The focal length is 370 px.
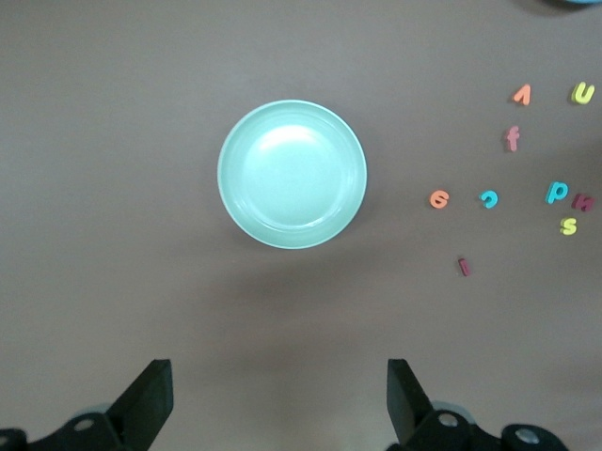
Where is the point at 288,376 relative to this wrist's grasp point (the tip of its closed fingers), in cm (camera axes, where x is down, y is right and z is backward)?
(17.2, -1.5, -41.5)

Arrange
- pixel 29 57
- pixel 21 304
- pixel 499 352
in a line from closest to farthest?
1. pixel 29 57
2. pixel 21 304
3. pixel 499 352

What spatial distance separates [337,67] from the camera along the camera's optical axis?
48.0 centimetres

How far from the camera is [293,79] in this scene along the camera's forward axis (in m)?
0.48

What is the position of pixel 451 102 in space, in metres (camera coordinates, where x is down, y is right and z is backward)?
(-0.173, 0.202, -0.496)

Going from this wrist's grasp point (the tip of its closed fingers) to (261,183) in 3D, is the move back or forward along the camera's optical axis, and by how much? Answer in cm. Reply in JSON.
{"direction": "forward", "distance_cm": 34.0}

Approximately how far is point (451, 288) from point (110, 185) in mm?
521

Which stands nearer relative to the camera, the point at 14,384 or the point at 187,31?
the point at 187,31

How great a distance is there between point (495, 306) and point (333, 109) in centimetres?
39.1

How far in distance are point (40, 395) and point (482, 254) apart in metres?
0.72

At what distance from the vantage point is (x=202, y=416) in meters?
0.59

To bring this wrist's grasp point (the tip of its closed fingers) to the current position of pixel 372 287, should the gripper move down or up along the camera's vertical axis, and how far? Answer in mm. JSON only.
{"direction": "down", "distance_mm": 26}

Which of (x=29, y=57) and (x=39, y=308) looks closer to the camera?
(x=29, y=57)

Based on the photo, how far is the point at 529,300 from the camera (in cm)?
56.6

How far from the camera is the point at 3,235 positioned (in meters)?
0.51

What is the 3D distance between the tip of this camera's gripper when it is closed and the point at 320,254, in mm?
375

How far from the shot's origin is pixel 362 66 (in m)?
0.48

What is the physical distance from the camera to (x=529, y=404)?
23.95 inches

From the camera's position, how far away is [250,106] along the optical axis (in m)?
0.49

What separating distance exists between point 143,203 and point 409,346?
0.46 metres

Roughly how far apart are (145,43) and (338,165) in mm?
296

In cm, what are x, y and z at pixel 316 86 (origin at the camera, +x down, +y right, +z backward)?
(-19.0, 1.7, -48.5)

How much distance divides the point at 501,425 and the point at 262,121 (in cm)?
63.1

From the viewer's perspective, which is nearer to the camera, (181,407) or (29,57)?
(29,57)

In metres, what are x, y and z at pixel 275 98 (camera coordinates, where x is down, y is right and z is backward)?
(-0.176, -0.038, -0.486)

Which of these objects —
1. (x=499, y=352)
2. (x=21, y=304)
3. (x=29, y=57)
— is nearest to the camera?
(x=29, y=57)

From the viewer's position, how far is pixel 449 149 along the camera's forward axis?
1.671 ft
